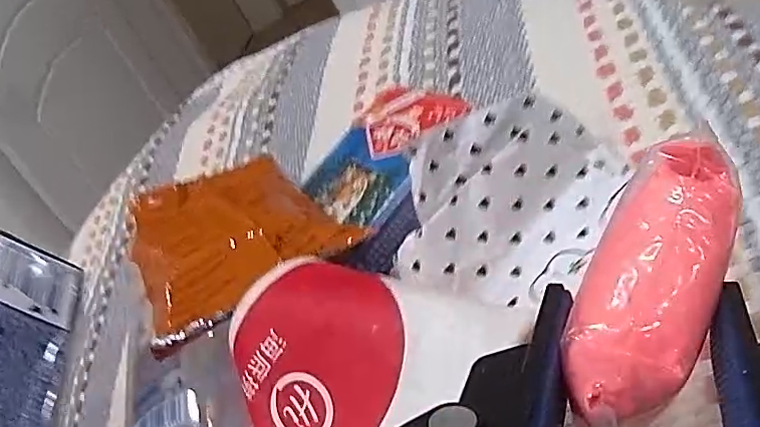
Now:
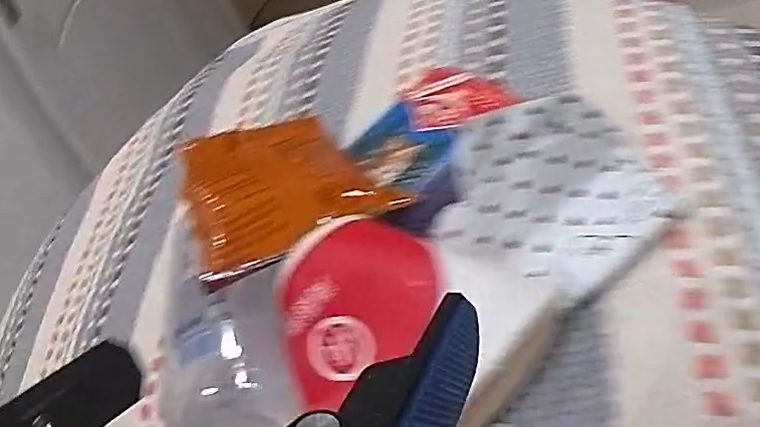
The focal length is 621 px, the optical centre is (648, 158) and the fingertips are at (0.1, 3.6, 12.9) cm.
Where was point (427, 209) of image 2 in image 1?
[388, 243]
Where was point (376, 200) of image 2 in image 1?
[333, 238]
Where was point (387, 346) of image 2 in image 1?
[345, 402]
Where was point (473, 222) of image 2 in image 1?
[436, 250]
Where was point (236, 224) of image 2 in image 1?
[184, 282]
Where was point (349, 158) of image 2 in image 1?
[305, 197]
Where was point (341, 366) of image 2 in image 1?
out of view
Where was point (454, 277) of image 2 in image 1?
[416, 316]
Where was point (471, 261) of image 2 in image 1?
[435, 295]
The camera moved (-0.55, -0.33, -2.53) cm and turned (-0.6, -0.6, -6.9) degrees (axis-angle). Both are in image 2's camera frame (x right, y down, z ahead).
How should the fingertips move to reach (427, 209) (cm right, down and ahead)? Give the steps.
Same point in image 1: (388, 243)
Lens distortion: too large to triangulate
Depth by eye ~ 22.0 cm
Right of the camera ~ -8.2 cm
Down from the camera ~ 1.9 cm
From the fingertips = (right, down, depth) - fingertips = (-8.2, 1.9, 22.0) - (0.1, 3.6, 12.9) = (-8.3, -1.7, 9.1) cm
Between the fingers? no
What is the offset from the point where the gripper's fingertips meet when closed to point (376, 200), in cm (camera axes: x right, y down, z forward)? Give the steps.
Same point in image 1: (333, 238)
Lens distortion: too large to triangulate
Depth by eye ~ 20.6 cm
Right of the camera ~ -9.7 cm
Down from the camera ~ 1.5 cm
From the fingertips = (right, down, depth) - fingertips = (-9.7, 1.5, 20.6) - (0.1, 3.6, 12.9) = (-9.8, -2.1, 7.7) cm
Between the fingers? no
